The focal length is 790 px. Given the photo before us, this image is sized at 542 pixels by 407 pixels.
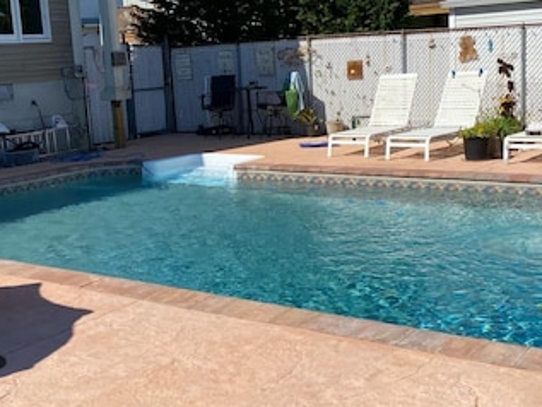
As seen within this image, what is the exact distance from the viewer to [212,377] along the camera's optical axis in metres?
3.99

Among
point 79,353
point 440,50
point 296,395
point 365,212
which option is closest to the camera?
point 296,395

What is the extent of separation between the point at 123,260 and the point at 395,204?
11.4ft

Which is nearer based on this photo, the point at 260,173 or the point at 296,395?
the point at 296,395

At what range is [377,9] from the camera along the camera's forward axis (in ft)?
58.8

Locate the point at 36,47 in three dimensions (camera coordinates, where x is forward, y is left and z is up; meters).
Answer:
(13.87, 4.19, 2.80)

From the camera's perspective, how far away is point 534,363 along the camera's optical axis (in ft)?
13.1

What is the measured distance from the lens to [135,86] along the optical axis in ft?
54.6

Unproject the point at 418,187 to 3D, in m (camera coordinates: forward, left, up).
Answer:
(9.98, -1.84, 0.21)

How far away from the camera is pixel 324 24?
1829 centimetres

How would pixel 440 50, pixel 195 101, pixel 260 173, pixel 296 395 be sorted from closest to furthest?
1. pixel 296 395
2. pixel 260 173
3. pixel 440 50
4. pixel 195 101

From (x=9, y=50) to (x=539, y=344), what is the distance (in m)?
10.9

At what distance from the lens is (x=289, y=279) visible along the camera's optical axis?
6.81 metres

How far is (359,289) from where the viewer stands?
6412 millimetres

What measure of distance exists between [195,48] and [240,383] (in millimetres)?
13413

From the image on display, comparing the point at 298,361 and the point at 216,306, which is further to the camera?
the point at 216,306

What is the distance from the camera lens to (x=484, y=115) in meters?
12.8

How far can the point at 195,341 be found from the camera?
4.51 metres

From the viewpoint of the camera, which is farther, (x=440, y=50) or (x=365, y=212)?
(x=440, y=50)

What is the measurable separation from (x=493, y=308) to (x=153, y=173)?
7409 mm

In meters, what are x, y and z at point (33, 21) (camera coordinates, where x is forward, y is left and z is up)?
(13.91, 4.27, 3.27)

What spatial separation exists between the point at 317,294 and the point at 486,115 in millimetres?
7459

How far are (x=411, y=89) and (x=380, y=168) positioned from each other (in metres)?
2.44
